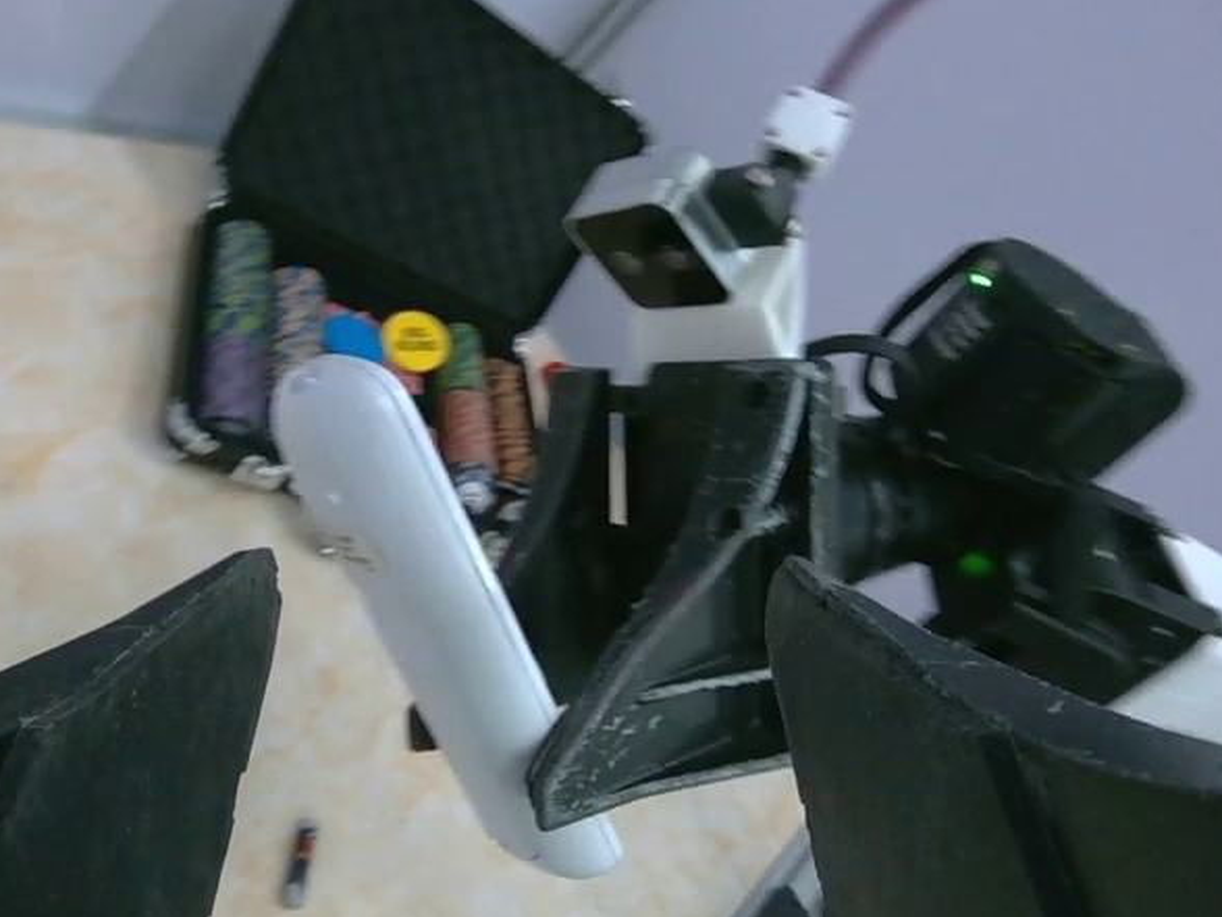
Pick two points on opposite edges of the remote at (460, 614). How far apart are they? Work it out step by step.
Actual span ≈ 2.9 cm
Endpoints: (387, 649), (504, 594)
Apparent span = sqrt((504 - 387)^2 + (649 - 594)^2) = 129 px
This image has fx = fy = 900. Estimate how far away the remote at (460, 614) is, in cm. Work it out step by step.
Distance from the camera = focal length * actual span / apparent span = 900 * 2.9 / 129 = 20.2 cm
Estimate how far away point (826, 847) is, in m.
0.118
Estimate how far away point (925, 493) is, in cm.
27.9
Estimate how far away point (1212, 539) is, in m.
0.639
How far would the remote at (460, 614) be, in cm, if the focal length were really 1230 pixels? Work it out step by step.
Distance from the camera = focal length * actual span / apparent span = 1230 * 2.9 / 129 = 27.7 cm
